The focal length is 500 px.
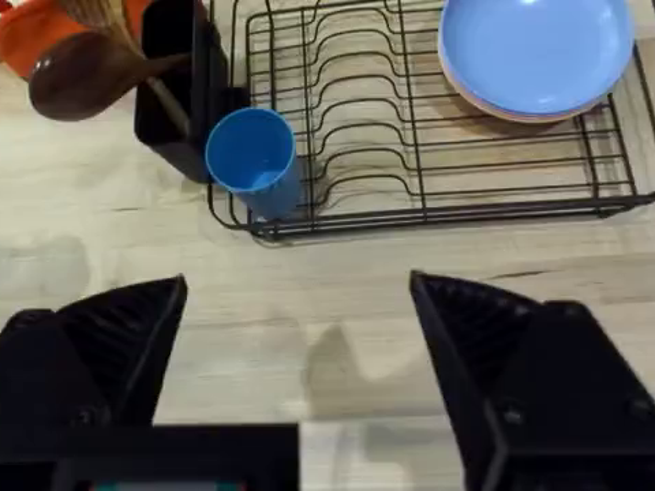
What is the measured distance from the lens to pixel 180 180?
537 millimetres

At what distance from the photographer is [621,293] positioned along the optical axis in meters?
0.476

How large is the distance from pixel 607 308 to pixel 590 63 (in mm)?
235

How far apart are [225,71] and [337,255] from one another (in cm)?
22.3

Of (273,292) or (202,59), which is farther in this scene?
(273,292)

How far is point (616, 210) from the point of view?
18.87 inches

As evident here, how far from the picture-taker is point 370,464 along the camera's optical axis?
1.473 feet

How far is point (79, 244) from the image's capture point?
1.718 feet

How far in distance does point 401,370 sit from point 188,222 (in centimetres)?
26.2

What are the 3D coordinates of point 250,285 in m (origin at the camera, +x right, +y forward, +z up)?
(-0.078, 0.500, -0.041)

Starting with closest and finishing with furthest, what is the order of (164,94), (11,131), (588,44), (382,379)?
(164,94)
(382,379)
(588,44)
(11,131)

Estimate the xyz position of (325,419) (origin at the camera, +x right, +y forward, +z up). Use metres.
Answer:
(-0.003, 0.461, -0.160)

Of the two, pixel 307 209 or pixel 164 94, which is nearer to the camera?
pixel 164 94

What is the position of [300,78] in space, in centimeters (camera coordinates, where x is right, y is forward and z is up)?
(-3.0, 55.5, 18.8)

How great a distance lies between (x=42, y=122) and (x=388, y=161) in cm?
40.9

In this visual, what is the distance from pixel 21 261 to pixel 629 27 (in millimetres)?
653

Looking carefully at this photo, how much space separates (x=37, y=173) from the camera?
1.810 ft

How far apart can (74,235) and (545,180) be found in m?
0.493

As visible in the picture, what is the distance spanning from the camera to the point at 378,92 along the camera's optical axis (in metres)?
0.545

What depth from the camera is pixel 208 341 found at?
0.487 meters

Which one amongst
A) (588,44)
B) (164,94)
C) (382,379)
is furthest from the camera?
(588,44)

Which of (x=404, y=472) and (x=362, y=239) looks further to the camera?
(x=362, y=239)

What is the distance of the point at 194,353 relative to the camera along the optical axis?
485 mm
